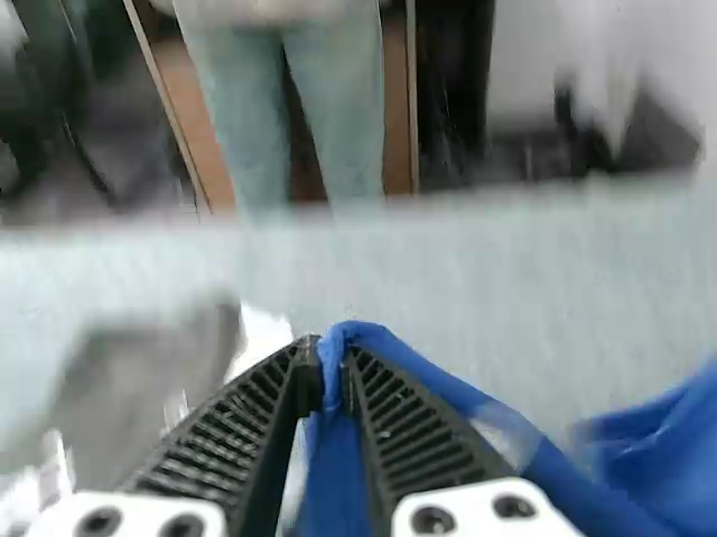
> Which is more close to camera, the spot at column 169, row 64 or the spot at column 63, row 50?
the spot at column 169, row 64
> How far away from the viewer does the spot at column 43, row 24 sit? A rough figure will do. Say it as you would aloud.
one hundred forty-five centimetres
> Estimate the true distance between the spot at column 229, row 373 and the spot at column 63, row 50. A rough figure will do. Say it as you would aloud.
one hundred sixty centimetres
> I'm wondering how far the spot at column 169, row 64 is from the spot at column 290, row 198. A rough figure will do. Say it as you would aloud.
thirty-six centimetres
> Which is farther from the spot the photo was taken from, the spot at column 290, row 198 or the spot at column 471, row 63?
the spot at column 471, row 63
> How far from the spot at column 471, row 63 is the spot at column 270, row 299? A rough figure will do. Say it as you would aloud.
one hundred forty-eight centimetres
